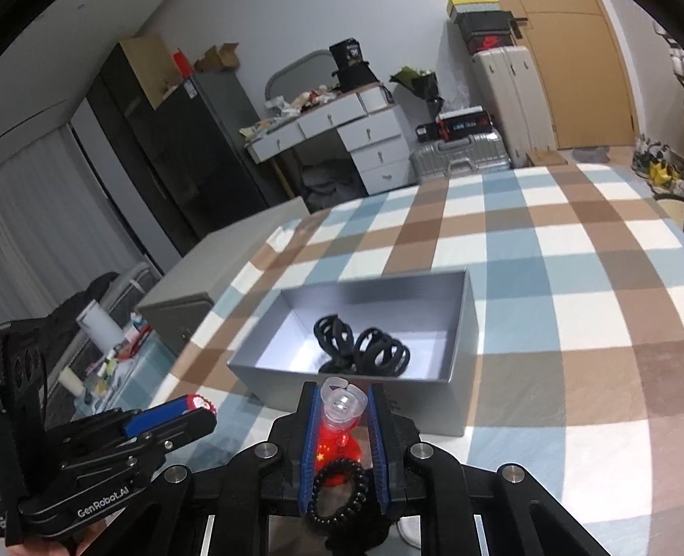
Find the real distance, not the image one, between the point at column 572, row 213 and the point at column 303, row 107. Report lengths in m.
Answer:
1.75
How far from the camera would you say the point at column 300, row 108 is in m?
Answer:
1.65
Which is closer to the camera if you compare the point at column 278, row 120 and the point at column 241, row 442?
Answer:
point at column 241, row 442
